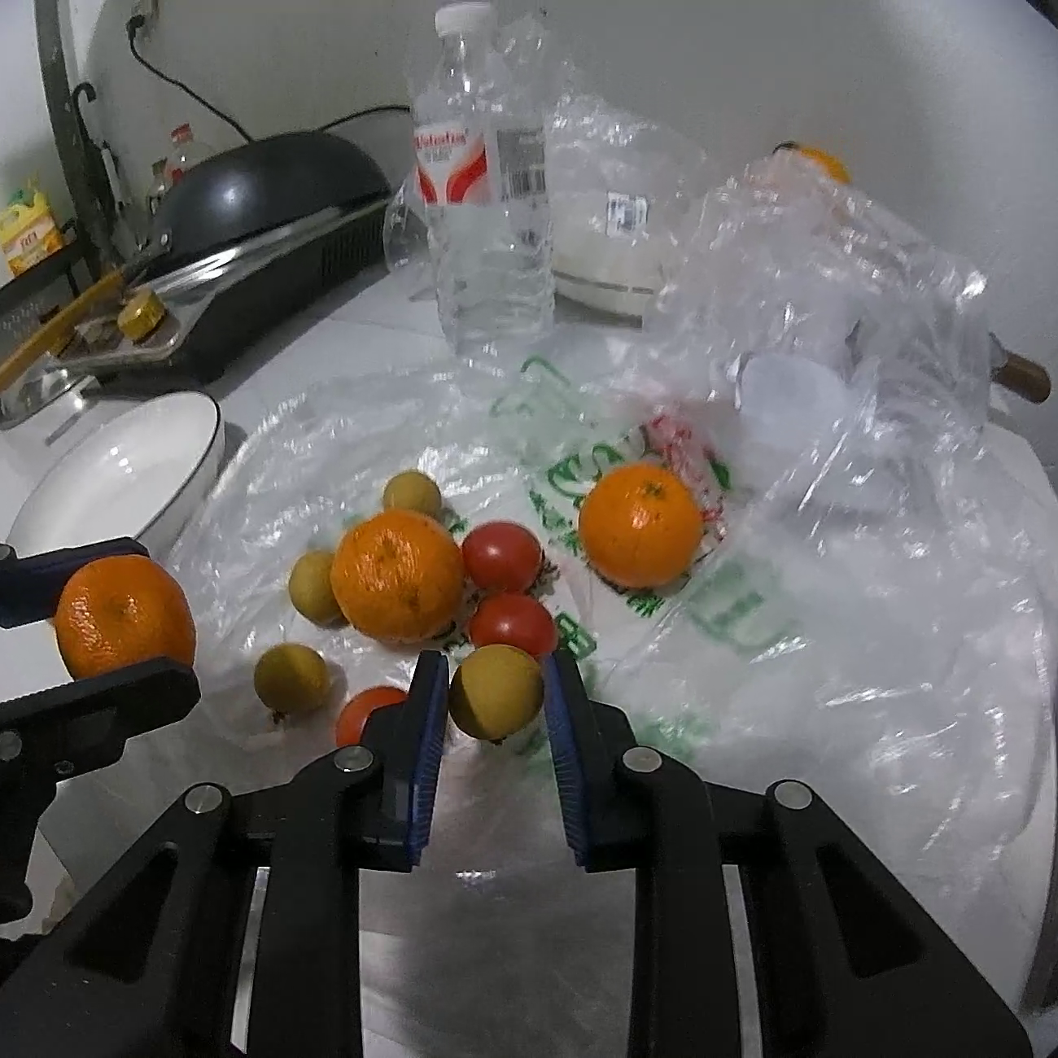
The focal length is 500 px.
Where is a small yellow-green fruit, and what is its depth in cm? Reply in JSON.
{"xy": [496, 690], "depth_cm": 11.8}
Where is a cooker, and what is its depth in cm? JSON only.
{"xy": [287, 278], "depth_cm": 37.7}
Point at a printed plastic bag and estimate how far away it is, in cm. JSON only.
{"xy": [665, 603], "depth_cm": 17.3}
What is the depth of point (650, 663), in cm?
15.8
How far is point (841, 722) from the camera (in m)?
0.126
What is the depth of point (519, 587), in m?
0.171
